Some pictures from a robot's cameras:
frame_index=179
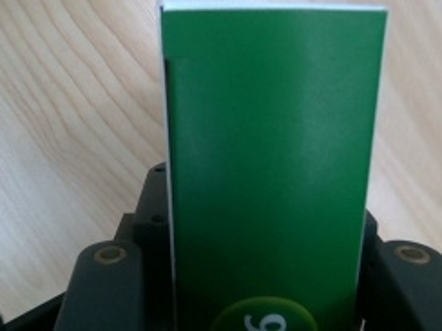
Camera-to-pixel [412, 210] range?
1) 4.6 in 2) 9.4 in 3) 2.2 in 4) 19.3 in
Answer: 2
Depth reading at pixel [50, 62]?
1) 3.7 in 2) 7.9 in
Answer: 2
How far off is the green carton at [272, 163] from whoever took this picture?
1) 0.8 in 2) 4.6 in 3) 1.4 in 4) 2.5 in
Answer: 4
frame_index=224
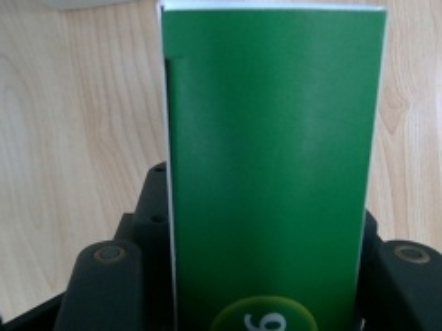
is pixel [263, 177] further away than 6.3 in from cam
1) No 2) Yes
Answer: 1
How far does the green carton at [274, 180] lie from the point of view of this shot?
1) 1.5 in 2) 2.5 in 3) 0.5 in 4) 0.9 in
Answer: 2
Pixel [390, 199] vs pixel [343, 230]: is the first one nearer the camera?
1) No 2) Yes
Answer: 1
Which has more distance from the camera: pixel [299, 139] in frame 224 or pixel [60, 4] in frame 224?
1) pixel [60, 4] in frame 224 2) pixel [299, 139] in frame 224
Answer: 1
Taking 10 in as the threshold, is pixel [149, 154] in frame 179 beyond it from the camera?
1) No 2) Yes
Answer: 1
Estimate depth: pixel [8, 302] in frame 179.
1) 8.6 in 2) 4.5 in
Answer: 1
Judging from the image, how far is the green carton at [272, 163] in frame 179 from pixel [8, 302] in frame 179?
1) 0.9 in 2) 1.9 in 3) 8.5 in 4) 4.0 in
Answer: 3
